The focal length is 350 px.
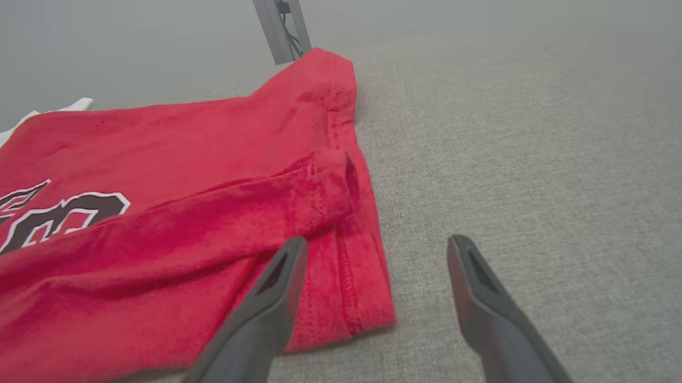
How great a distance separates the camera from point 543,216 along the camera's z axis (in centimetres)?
14.2

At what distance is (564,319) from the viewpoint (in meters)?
0.110

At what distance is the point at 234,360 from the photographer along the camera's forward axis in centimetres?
6.5

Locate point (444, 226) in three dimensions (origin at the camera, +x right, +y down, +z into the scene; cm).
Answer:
(4.5, 1.5, 14.9)

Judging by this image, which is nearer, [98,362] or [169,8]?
[98,362]

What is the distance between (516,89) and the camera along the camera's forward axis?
0.227 m

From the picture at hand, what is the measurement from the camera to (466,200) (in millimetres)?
158

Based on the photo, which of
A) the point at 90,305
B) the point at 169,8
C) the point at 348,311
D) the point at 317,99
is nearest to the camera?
the point at 348,311

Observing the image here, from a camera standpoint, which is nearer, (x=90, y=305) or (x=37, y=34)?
(x=90, y=305)

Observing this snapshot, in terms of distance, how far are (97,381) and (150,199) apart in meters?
0.096

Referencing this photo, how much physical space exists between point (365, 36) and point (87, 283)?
0.591m

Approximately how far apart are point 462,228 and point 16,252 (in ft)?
0.634

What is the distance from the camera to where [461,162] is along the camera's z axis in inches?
7.05

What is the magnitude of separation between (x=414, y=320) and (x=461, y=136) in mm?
116

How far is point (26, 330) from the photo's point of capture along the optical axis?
0.443 feet

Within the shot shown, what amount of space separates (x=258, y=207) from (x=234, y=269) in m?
0.026

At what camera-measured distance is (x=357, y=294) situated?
12.1 centimetres

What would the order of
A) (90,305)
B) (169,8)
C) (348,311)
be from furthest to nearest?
(169,8), (90,305), (348,311)

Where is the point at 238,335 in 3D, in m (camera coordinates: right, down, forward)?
(-0.021, 0.029, 0.070)

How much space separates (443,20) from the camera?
0.608 meters

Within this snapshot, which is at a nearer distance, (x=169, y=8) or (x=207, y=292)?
(x=207, y=292)

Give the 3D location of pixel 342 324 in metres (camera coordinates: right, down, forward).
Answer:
(0.000, 0.045, 0.115)

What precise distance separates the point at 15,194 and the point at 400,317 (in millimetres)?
261
